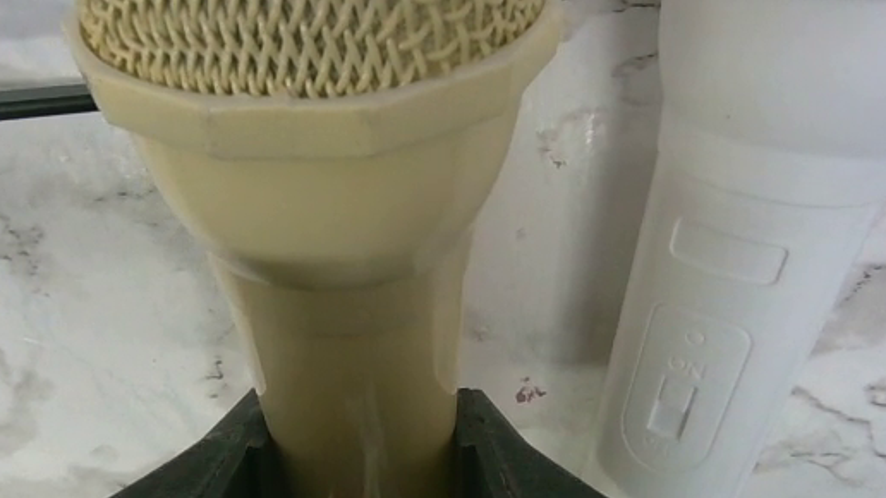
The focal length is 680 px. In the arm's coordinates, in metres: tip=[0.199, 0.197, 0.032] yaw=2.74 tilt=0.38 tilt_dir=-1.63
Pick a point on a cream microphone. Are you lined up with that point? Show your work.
Cream microphone: at (345, 242)
Going straight down, the gripper lands at: (373, 405)
Offset right in the image ≈ 0.007 m, after correcting for the viewing angle (in raw pixels, the point is left of the landing spot)
Offset up in the image ≈ 0.061 m
Image right, in the arm's axes = (cos(yaw), sin(yaw)) = (cos(2.74), sin(2.74)) = (-0.920, 0.391)
Image up, in the arm's axes = (-sin(yaw), cos(yaw)) = (-0.391, -0.920)
Move = offset right × image right + offset up × image up = 0.007 × (-0.920, 0.391) + 0.061 × (-0.391, -0.920) = (-0.030, -0.053) m
Target = tip + move = (0.199, 0.197) + (-0.030, -0.053) = (0.169, 0.144) m
Length of the move = √((-0.030)² + (-0.053)²) = 0.061 m
Lined up (within 0.02 m)? 0.061 ≥ 0.02, so no
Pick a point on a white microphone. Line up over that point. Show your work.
White microphone: at (740, 296)
Going straight down, the gripper lands at: (373, 405)
Offset right in the image ≈ 0.063 m
Offset up in the image ≈ 0.040 m
Image right, in the arm's axes = (cos(yaw), sin(yaw)) = (cos(2.74), sin(2.74)) = (-0.920, 0.391)
Image up, in the arm's axes = (-sin(yaw), cos(yaw)) = (-0.391, -0.920)
Move = offset right × image right + offset up × image up = 0.063 × (-0.920, 0.391) + 0.040 × (-0.391, -0.920) = (-0.074, -0.012) m
Target = tip + move = (0.199, 0.197) + (-0.074, -0.012) = (0.125, 0.185) m
Length of the move = √((-0.074)² + (-0.012)²) = 0.075 m
Lined up before the move (within 0.02 m)? 0.075 ≥ 0.02, so no
